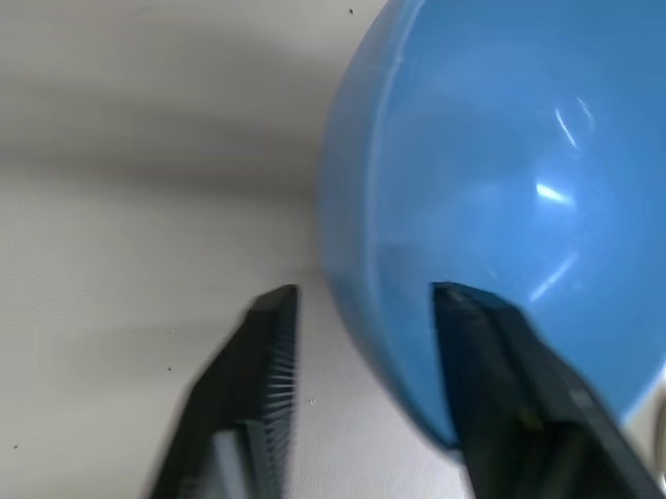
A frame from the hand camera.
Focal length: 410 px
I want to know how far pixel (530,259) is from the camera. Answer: 154 millimeters, roughly.
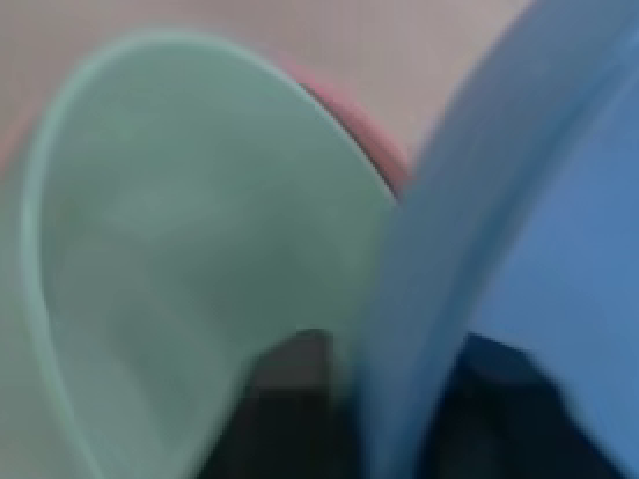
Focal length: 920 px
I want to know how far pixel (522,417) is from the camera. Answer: 71 millimeters, roughly.
